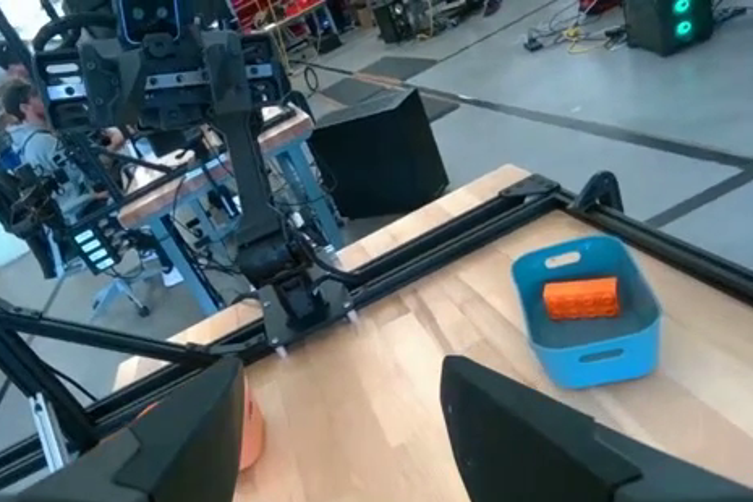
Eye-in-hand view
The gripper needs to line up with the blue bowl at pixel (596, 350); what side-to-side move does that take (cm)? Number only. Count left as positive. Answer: -22.7
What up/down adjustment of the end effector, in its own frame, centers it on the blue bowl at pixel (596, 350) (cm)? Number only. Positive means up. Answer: -14.0
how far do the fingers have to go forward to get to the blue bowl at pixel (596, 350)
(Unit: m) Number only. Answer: 0.279
